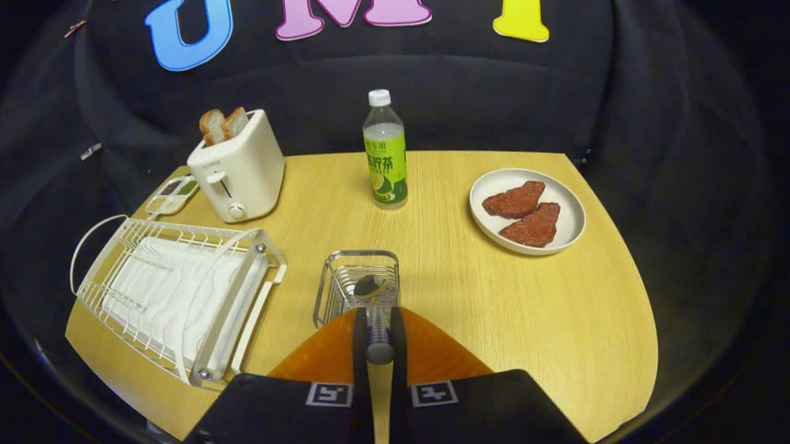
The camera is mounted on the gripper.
**Question:** Relative to the white toaster at (241, 169), how far left/right, up/down and forward/back is the white plate at (567, 205), using the camera's directions?
Options: 0.540 m left, 0.066 m up, 0.007 m back | 0.540 m right, 0.066 m down, 0.007 m back | 0.540 m right, 0.066 m up, 0.007 m back | 0.540 m left, 0.066 m down, 0.007 m back
**Answer:** 0.540 m right, 0.066 m down, 0.007 m back

**Question:** Relative to the white toaster at (241, 169), how far left/right, up/down and forward/back is the green-labelled bottle at (386, 156), using the camera's directions?
Options: 0.232 m right, 0.012 m up, 0.014 m back | 0.232 m left, 0.012 m up, 0.014 m back
**Answer:** 0.232 m right, 0.012 m up, 0.014 m back

**Question:** In comparison to the orange plate at (443, 361), how is the green-labelled bottle placed relative to the camera: farther or closer?
Options: closer | farther
**Answer:** farther

**Question:** If the robot picked up the white plate at (567, 205), would it need to carry it left or right to reach the orange plate at (443, 361)?
Options: left | right
**Answer:** left

**Question:** Looking at the gripper camera image, is the green-labelled bottle wider than 0.1 m?
Options: Yes | No
**Answer:** No

**Question:** Compared to the orange plate at (443, 361), is the green-labelled bottle down or up on screen?
Options: down | up
**Answer:** up

